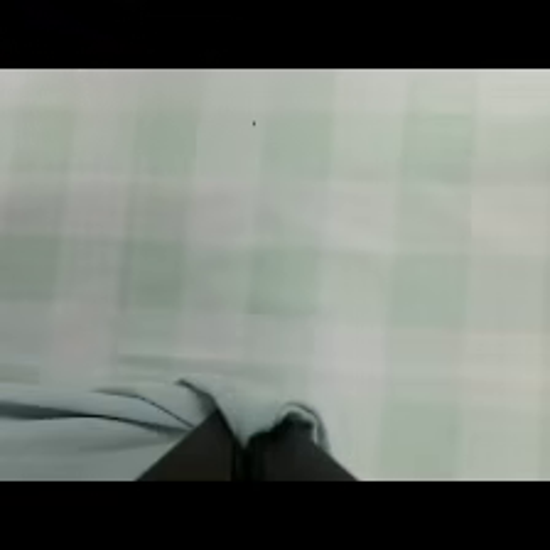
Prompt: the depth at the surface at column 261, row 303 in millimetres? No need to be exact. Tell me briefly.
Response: The surface at column 261, row 303 appears at a camera distance of 327 mm.

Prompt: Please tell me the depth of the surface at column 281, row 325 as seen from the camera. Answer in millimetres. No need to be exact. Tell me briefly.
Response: Along the camera's viewing axis, the surface at column 281, row 325 is 323 mm out.

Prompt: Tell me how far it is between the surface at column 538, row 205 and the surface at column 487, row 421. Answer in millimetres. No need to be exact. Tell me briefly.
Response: Straight-line distance, the surface at column 538, row 205 to the surface at column 487, row 421: 120 mm.

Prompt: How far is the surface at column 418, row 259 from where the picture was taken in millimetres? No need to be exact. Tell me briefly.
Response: Along the camera's viewing axis, the surface at column 418, row 259 is 317 mm out.

